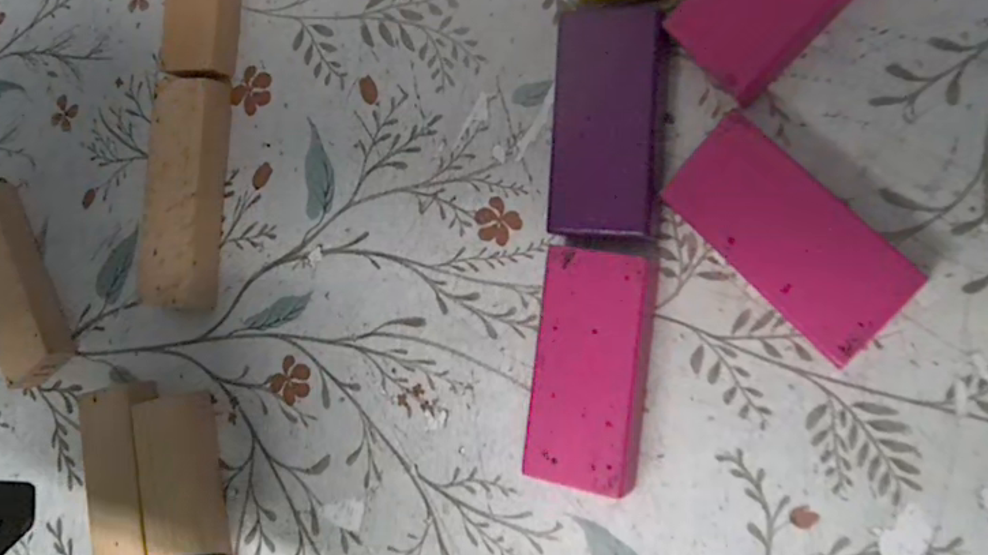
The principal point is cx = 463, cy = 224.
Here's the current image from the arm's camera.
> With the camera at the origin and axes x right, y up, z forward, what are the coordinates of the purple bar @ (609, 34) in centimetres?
(4.8, 4.5, 25.5)
